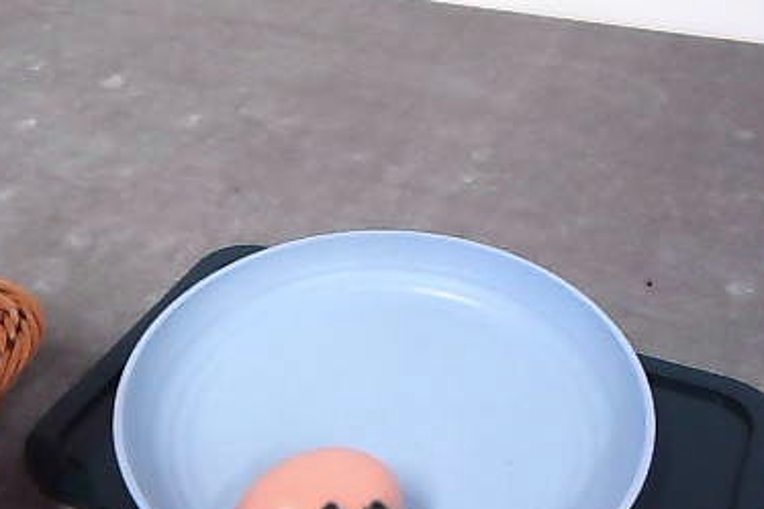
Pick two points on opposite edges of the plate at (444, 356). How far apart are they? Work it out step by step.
Real size: about 19.4 cm
Opposite edges: (118, 396), (652, 432)
Size in the image = sqrt((652 - 118)^2 + (432 - 396)^2) = 535 px
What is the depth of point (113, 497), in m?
0.345
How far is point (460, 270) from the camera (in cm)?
41.2
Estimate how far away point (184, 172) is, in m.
0.527
